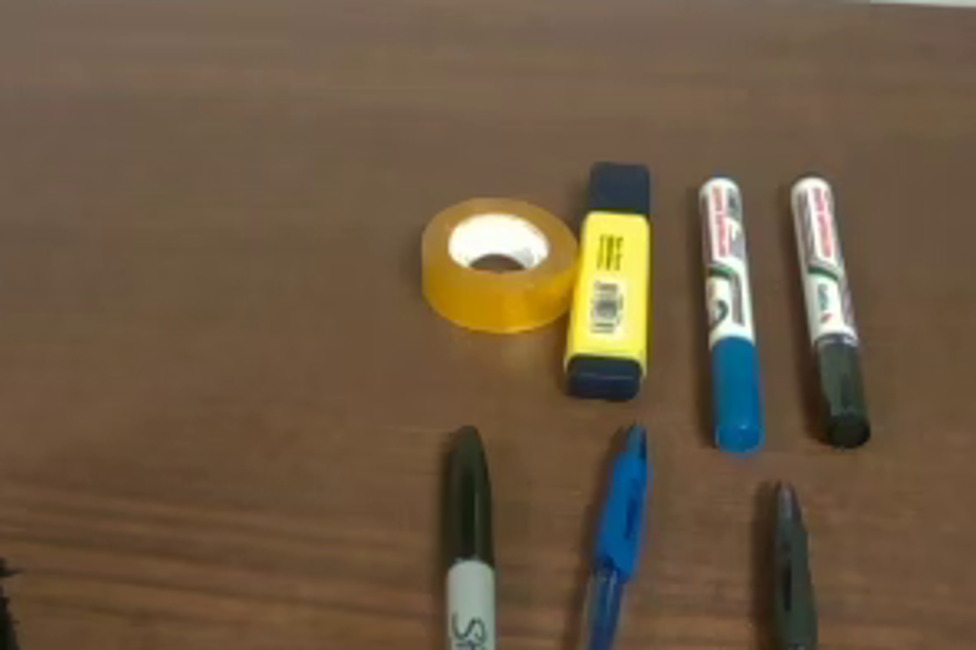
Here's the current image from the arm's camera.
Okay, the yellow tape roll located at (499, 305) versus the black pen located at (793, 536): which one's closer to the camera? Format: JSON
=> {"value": "black pen"}
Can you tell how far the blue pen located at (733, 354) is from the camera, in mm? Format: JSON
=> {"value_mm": 345}
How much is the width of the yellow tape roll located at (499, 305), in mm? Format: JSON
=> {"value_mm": 53}
